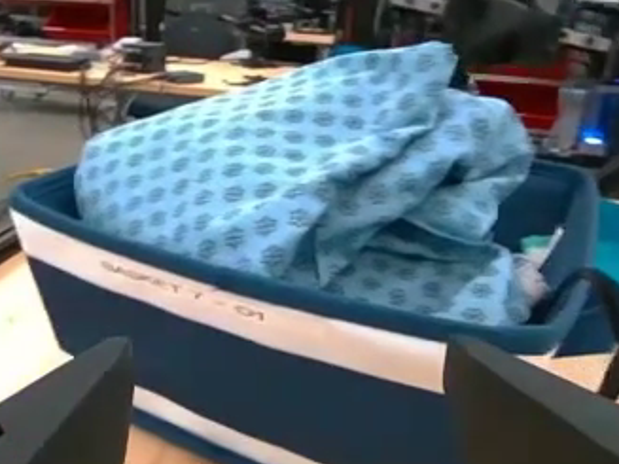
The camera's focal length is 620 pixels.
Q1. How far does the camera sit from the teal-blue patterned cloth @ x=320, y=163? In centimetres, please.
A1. 28.9 centimetres

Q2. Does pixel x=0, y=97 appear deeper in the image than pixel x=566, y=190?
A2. yes

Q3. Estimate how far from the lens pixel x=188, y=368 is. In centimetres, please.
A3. 28.3 centimetres

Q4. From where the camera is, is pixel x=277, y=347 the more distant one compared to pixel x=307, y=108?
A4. no

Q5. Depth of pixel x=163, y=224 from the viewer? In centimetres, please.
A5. 29.4 centimetres

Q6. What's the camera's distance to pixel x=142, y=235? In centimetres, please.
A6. 29.8 centimetres

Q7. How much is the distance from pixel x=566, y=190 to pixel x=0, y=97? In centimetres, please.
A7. 416.3 centimetres

